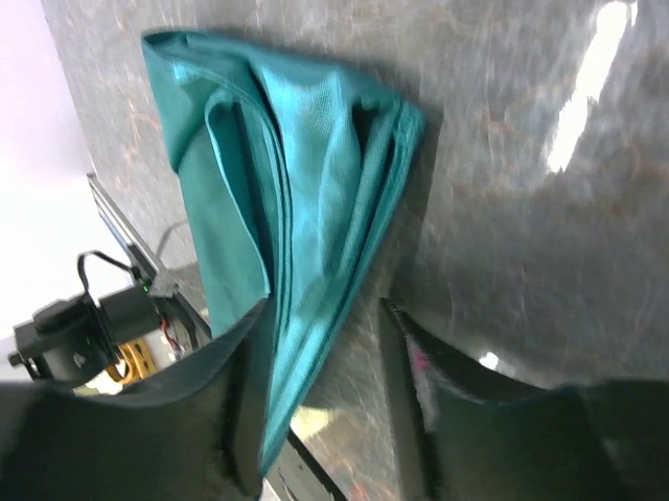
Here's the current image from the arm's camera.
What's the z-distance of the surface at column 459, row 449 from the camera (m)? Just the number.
0.060
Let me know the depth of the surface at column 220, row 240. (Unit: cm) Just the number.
22.2
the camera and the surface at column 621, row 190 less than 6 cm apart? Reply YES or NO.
NO
